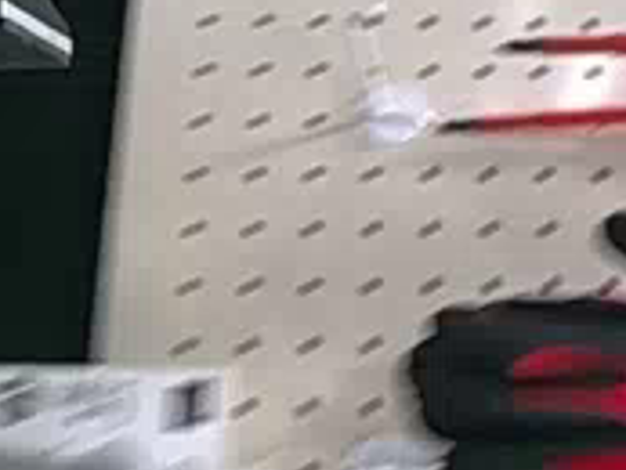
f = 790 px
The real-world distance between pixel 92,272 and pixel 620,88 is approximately 0.28 metres.
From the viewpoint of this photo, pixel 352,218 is 0.39 metres away.
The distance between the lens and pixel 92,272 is 0.40 metres.
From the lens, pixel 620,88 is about 0.40 metres away.
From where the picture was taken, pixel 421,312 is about 0.37 metres away.
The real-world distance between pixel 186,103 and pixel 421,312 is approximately 0.16 metres.
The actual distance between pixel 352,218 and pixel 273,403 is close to 0.10 metres.
